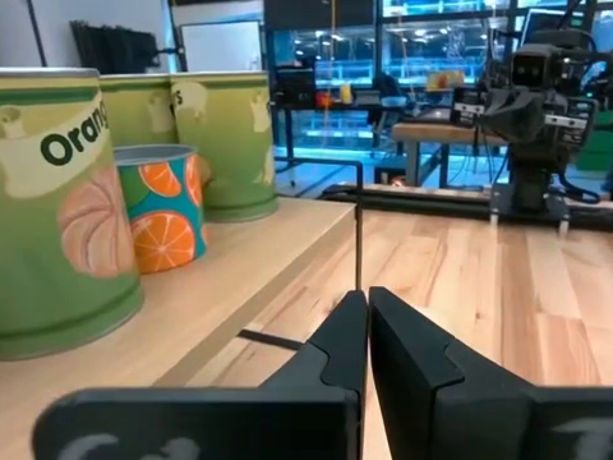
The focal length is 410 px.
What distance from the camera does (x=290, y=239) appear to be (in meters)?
0.26

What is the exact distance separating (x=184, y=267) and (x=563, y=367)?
1.092ft

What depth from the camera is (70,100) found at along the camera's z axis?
143 millimetres

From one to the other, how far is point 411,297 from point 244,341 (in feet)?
0.65

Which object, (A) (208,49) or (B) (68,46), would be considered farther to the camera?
(A) (208,49)

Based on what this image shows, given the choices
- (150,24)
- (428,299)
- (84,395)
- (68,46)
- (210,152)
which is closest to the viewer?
(84,395)

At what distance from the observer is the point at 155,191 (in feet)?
0.68

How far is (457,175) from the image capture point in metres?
3.10

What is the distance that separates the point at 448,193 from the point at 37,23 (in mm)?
4278

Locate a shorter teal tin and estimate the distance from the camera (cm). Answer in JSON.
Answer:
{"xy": [155, 203], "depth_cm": 21.0}

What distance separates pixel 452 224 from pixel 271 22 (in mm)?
4480

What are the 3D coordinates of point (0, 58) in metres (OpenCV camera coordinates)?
(-2.572, -1.446, 3.590)

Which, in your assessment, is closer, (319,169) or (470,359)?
(470,359)

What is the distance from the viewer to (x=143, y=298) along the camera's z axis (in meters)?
0.19

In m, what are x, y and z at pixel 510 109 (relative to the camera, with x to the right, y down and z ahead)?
(0.245, -0.145, 0.486)

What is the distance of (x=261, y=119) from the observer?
0.929 ft

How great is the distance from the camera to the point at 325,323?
0.08m

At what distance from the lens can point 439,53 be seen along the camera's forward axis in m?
4.05
